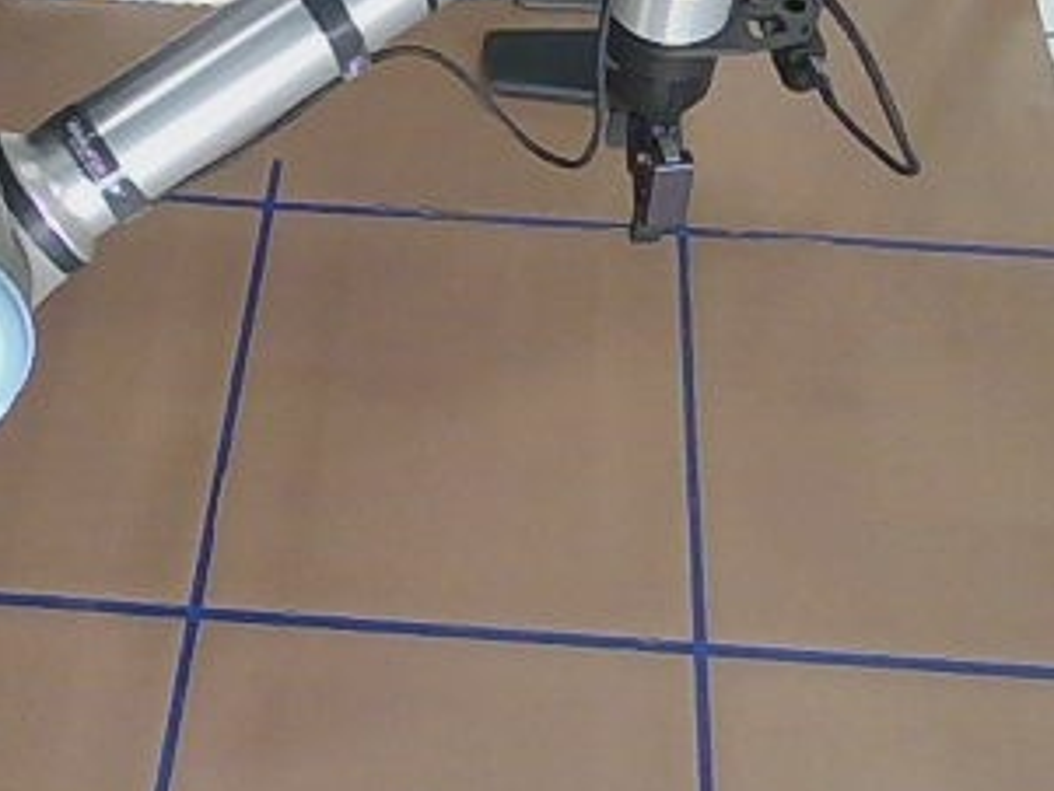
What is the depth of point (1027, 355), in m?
1.16
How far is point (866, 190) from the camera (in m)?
1.27
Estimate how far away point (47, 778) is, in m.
0.95
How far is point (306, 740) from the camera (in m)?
0.97
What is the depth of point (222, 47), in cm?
77.3
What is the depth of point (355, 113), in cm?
132.2
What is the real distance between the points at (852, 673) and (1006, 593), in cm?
15.0
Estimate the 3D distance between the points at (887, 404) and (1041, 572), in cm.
18.0
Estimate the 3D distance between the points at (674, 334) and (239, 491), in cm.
40.8
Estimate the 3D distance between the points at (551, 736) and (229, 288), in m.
0.49
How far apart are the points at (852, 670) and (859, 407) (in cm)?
23.3
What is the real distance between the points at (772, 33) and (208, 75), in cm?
34.8
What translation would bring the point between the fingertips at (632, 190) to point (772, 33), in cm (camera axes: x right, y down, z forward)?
6.8, -9.2, -13.0
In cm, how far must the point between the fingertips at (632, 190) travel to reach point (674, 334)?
27.0
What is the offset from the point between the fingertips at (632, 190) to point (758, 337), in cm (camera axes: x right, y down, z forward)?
14.9, 12.2, 23.4
